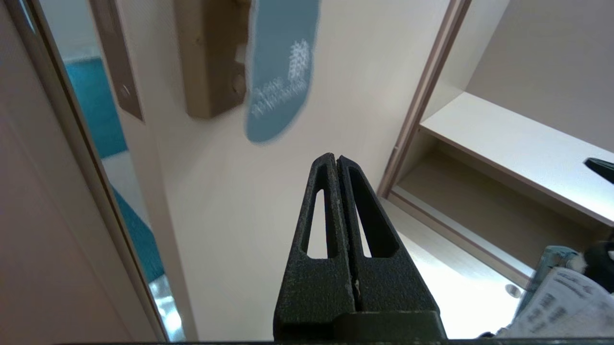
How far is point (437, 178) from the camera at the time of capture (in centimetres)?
139.7

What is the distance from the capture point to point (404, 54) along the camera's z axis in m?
0.710

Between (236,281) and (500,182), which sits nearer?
(236,281)

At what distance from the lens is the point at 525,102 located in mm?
1276

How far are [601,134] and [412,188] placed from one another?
0.698m

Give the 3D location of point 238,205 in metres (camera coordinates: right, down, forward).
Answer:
(-0.100, 0.044, 0.454)

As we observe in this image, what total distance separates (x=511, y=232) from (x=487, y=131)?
1.468ft

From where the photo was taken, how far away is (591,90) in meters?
1.121

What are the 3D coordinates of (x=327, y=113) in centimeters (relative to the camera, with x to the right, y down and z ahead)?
(3.5, -10.6, 53.5)

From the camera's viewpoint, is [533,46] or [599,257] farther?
[533,46]

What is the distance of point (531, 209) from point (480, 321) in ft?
2.070

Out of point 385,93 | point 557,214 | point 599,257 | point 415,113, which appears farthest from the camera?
point 557,214

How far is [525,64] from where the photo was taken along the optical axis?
1.226 meters

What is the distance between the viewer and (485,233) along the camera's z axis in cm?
123.5

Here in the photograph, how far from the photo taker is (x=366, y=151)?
0.837 metres

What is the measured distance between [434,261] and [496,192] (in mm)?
517

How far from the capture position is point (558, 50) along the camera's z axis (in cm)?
114.4

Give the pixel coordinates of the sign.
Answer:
[280, 76]
